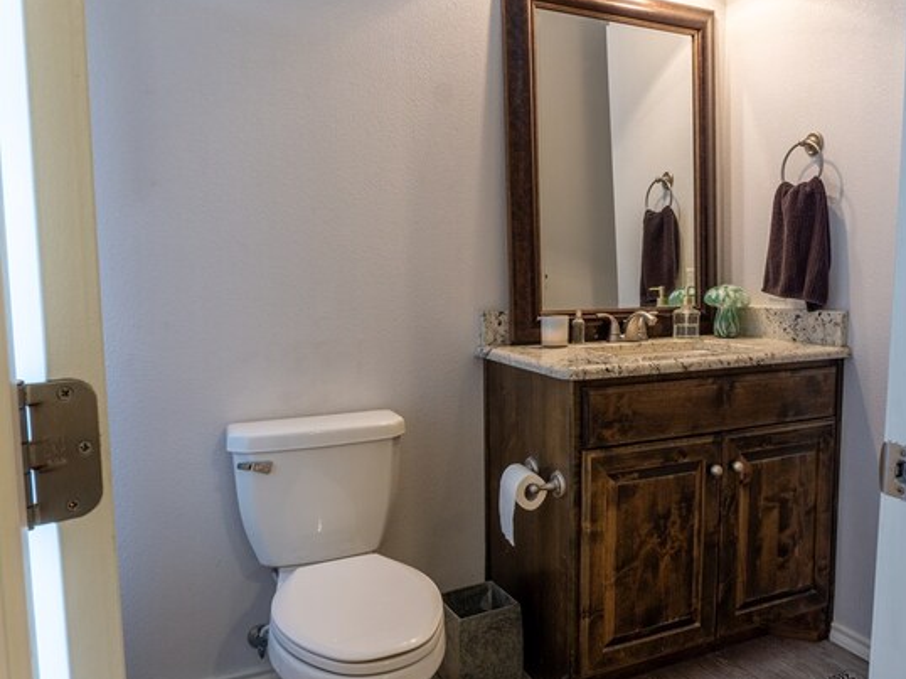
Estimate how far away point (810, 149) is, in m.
2.31
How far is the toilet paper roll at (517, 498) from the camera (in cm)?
195.6
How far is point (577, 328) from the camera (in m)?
2.36
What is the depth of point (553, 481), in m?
1.94
